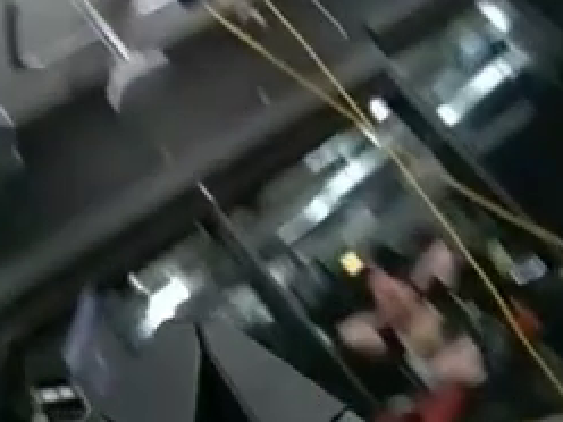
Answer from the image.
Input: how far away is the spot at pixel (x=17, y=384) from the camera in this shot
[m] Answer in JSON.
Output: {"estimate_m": 0.639}
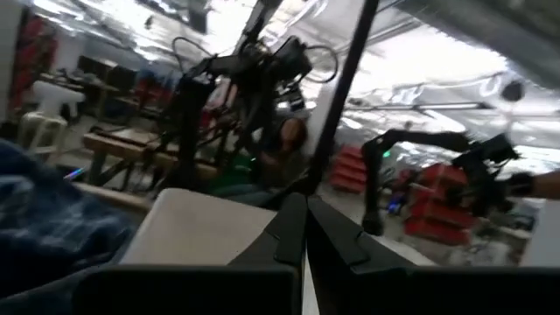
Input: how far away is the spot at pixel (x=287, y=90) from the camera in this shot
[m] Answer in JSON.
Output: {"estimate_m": 0.530}
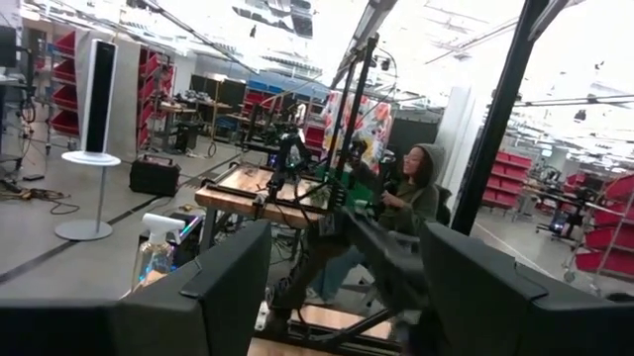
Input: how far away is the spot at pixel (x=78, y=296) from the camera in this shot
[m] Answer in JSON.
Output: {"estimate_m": 2.085}
